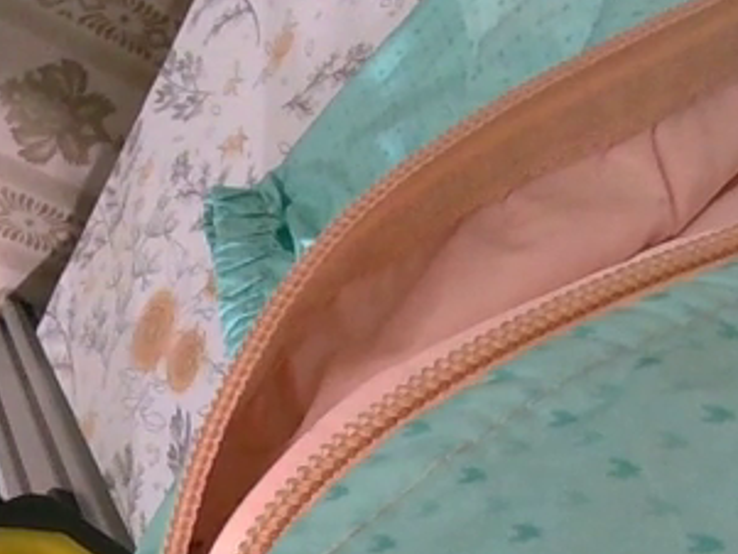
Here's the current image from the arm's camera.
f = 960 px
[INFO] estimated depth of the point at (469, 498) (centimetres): 8.1
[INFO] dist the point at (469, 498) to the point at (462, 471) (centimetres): 0.4
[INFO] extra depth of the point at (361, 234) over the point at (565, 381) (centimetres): 2.5
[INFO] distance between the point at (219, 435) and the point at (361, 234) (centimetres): 2.9
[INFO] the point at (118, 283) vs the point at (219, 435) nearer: point at (219, 435)
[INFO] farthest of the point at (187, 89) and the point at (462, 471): point at (187, 89)
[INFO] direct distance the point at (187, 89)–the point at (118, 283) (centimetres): 10.6
